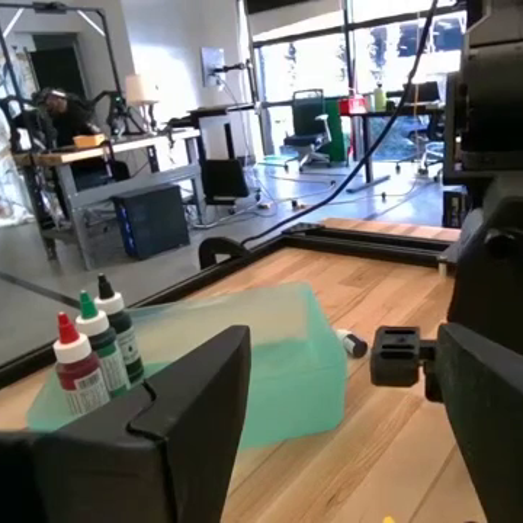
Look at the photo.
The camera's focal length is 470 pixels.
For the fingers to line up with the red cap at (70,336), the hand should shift 8.1 inches to the left.
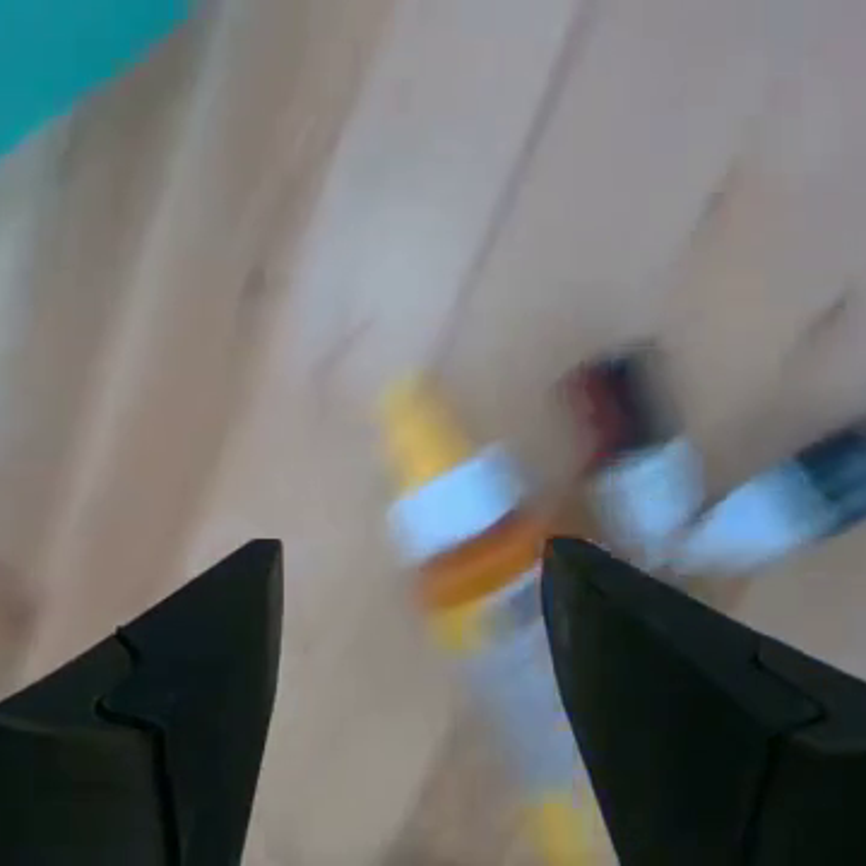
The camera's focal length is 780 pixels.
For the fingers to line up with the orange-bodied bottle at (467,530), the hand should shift 0.6 inches to the right.
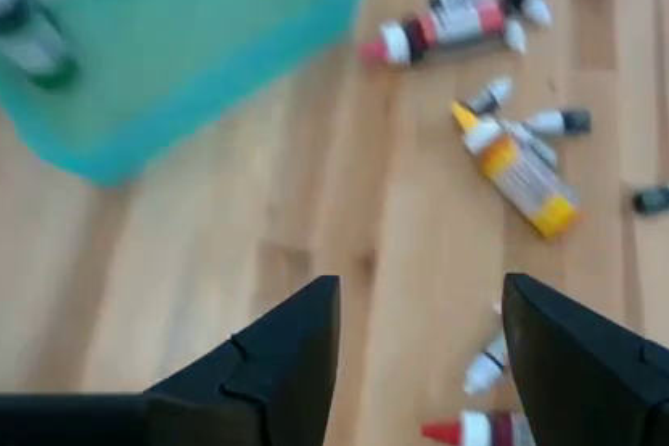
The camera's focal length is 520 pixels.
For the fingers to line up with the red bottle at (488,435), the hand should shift 2.2 inches to the right.
